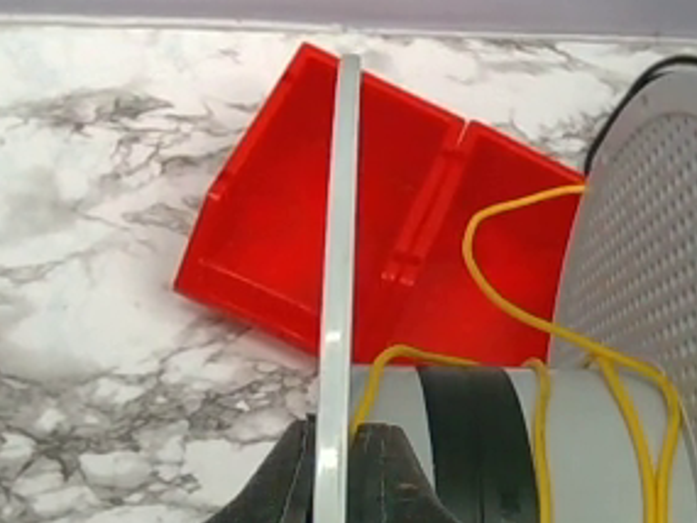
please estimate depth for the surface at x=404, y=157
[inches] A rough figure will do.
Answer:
26 inches
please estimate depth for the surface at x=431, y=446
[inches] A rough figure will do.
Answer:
6 inches
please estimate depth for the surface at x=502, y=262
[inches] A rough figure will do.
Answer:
27 inches
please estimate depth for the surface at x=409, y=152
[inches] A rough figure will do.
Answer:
26 inches
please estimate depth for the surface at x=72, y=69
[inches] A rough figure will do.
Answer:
27 inches
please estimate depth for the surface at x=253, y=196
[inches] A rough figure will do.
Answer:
25 inches
